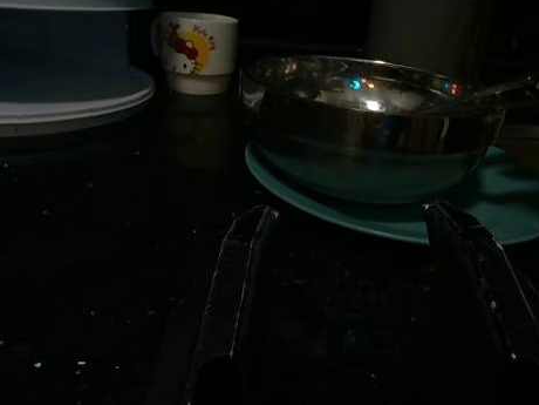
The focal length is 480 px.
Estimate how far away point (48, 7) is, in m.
0.34
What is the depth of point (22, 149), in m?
0.34
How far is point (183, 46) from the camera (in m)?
0.50
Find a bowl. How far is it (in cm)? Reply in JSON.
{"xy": [360, 129], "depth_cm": 25.4}
